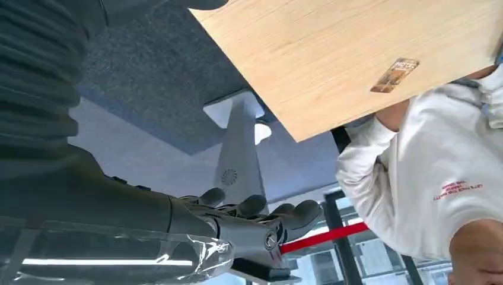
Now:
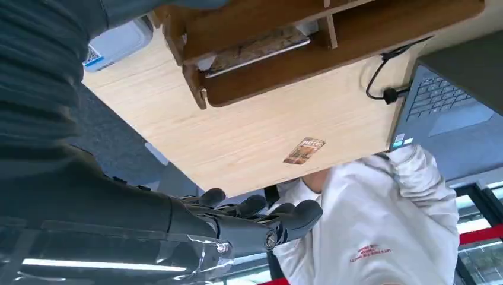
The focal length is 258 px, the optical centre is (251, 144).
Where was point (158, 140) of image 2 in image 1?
[253, 75]
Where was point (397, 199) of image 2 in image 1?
[486, 132]
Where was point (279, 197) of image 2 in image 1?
[350, 140]
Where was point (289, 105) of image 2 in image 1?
[387, 18]
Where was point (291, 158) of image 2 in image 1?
[379, 85]
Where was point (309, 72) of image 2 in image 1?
out of view
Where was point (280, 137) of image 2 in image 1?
[371, 61]
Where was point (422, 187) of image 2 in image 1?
out of view
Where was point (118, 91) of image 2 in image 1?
[222, 20]
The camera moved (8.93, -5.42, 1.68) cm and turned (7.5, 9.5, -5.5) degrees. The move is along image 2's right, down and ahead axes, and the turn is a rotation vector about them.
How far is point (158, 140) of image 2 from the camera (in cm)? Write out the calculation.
Same point in image 1: (253, 75)
Lens distortion: small
With the camera's turn undone = (253, 75) rotated by (-7.5, -9.5, 5.5) degrees = (215, 108)
Shift in x = 215 - 158 = 57 px
Pixels from centre = 215 - 251 = -36 px
Depth = (focal length * move right - pixels from centre * move ahead) / shift = (258 * 8.93 - (-36) * 1.68) / 57 = (2303.94 - (-60.48)) / 57 = 2364.42 / 57 = 41.5 cm
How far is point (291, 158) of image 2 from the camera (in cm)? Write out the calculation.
Same point in image 1: (379, 85)
Lens distortion: small
With the camera's turn undone = (379, 85) rotated by (-7.5, -9.5, 5.5) degrees = (331, 132)
Shift in x = 331 - 291 = 40 px
Pixels from centre = 331 - 251 = 80 px
Depth = (focal length * move right - pixels from centre * move ahead) / shift = (258 * 8.93 - 80 * 1.68) / 40 = (2303.94 - 134.4) / 40 = 2169.54 / 40 = 54.2 cm
